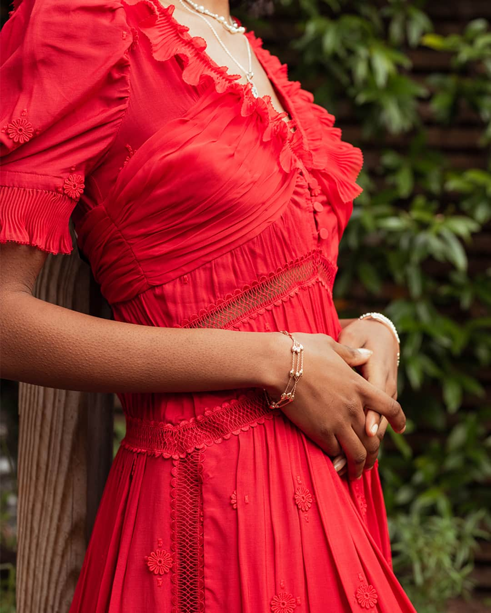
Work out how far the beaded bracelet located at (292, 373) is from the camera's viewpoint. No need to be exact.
Approximately 88 cm.

